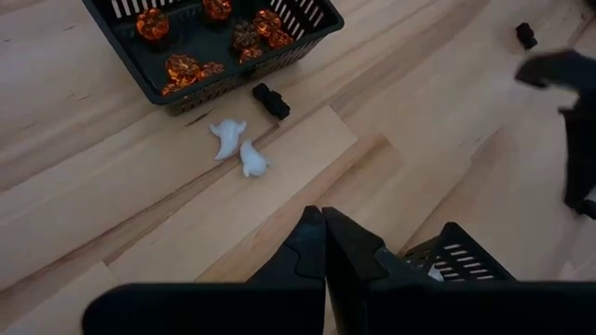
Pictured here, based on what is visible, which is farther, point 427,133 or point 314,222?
point 427,133

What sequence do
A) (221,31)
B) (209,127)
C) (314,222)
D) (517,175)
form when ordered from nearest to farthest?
(314,222) → (209,127) → (221,31) → (517,175)

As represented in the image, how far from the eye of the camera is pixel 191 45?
245 mm

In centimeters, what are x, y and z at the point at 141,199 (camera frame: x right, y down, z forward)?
(-10.6, 2.0, 20.0)

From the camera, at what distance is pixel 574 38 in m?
0.45

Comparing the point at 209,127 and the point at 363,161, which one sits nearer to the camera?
the point at 209,127

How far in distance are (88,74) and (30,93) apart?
3.6 centimetres

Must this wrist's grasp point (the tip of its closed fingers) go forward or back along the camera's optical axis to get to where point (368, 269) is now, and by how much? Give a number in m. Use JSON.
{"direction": "back", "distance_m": 0.047}

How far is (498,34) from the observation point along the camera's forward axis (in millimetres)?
387

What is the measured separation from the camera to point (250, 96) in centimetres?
24.8

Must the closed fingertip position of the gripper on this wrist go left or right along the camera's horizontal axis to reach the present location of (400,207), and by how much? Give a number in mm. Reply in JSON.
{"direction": "right", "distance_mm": 78}

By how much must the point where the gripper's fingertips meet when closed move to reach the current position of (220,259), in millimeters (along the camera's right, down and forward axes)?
(-64, 41, 95)

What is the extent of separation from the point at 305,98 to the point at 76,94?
170 mm

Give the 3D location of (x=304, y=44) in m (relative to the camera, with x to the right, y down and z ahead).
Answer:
(0.003, -0.093, 0.223)

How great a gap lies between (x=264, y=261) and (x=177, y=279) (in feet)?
0.19

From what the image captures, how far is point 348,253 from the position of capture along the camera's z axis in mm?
70

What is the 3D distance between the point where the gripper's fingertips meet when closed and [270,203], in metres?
0.12

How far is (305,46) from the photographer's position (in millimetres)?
234

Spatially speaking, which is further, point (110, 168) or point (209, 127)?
point (209, 127)

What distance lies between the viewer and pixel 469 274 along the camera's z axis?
226 mm

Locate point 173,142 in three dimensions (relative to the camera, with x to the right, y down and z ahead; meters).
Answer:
(-0.091, -0.020, 0.217)

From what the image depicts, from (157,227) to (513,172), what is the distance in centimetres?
34.7

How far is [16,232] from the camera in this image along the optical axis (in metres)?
0.17

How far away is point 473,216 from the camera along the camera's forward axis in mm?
286

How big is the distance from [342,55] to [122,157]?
21.1 centimetres

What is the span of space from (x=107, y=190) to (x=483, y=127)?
0.36 m

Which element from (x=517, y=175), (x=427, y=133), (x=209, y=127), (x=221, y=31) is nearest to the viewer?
(x=209, y=127)
